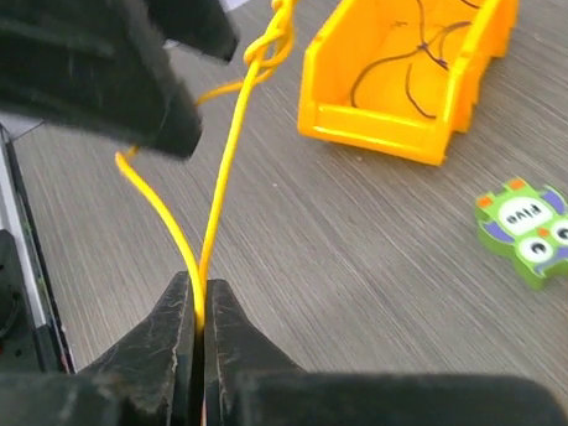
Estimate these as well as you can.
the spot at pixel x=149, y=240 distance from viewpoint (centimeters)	46.1
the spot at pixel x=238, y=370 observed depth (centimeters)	8.1
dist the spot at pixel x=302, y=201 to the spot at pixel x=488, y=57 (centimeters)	19.2
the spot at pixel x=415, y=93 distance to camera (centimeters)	48.4
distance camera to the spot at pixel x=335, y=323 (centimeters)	37.9
